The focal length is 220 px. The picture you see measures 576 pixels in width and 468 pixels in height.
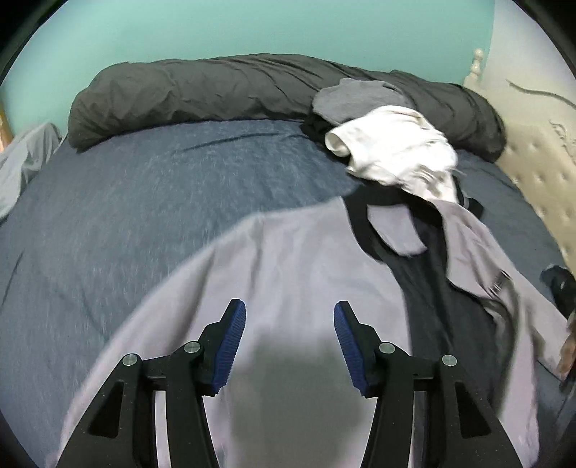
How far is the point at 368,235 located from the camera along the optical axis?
0.301 metres

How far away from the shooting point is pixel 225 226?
0.305 m

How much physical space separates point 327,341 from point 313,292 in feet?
0.183

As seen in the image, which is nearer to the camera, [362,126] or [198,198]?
[198,198]

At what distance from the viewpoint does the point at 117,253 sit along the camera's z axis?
253 millimetres

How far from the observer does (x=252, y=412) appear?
0.497 feet

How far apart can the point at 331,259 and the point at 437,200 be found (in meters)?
0.256

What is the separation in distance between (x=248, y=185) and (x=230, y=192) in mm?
34

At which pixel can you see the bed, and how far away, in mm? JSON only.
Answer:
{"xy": [144, 201], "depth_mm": 320}

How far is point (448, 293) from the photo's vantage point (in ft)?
0.831

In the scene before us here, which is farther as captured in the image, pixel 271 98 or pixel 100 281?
pixel 271 98

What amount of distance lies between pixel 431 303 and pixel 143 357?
1.091 feet

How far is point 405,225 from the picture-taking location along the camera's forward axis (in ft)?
1.067

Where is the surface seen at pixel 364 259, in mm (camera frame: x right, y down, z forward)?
(98, 19, 278)

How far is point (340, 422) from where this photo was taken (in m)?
0.157

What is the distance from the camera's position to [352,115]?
413 millimetres

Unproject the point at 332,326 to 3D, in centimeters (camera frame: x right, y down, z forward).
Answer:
(4.6, 8.6, 21.8)

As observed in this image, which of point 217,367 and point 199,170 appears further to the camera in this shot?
point 199,170

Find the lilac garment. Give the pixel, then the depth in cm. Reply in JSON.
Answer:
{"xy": [295, 252], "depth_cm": 26.2}
